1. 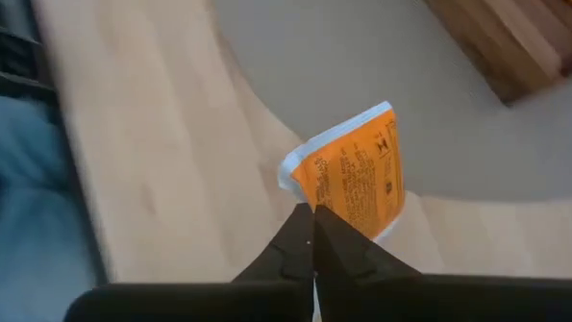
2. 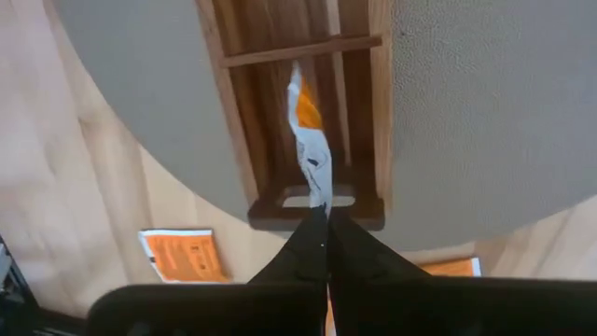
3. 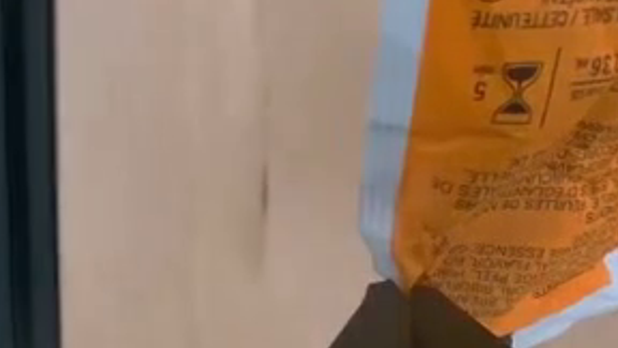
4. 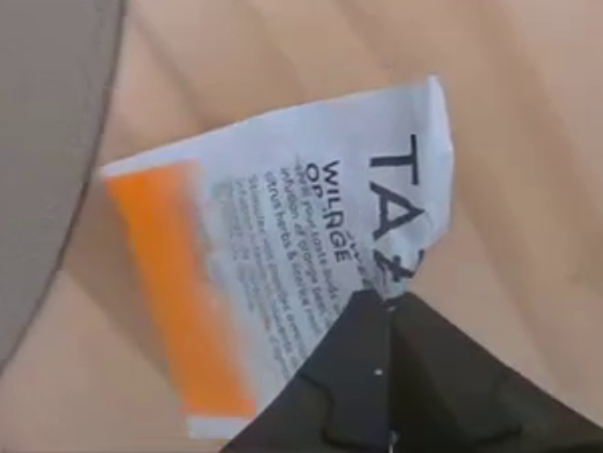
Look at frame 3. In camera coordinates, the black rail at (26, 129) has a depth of 0.187 m.
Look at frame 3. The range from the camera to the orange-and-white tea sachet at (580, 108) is 0.086 m.
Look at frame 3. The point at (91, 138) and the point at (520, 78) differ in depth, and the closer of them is the point at (520, 78).
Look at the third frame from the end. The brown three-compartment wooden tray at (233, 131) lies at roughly 0.150 m from the camera.
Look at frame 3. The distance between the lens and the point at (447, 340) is 0.083 m.
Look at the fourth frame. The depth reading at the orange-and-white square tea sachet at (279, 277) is 0.123 m.
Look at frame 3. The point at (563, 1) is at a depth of 0.076 m.
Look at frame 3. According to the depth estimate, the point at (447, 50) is 0.080 m from the camera.
